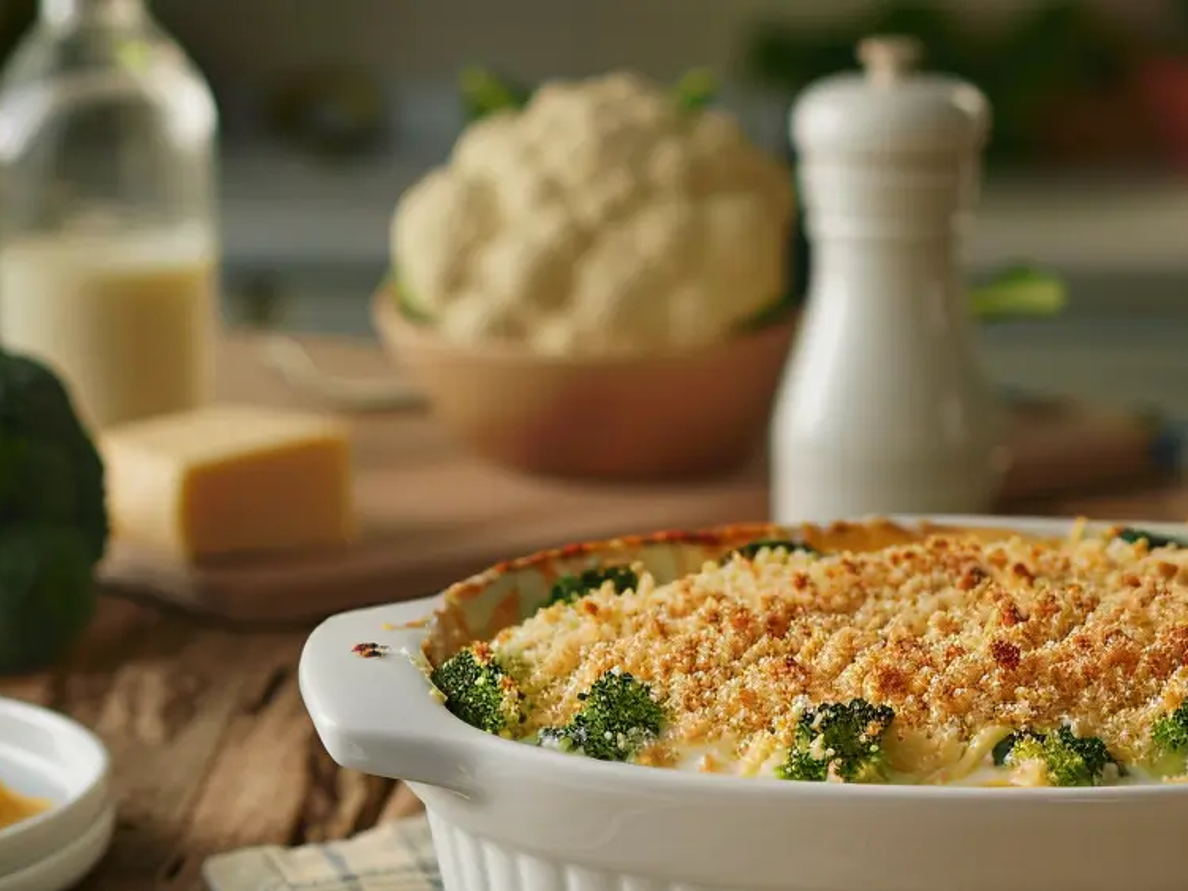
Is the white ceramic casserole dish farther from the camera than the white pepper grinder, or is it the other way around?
the white pepper grinder
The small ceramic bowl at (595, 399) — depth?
125.1 cm
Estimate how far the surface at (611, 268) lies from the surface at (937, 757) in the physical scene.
47.6 cm
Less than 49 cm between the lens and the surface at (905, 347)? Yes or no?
no
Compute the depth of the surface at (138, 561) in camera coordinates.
117.8 cm
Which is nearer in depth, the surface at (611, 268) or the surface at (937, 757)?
the surface at (937, 757)
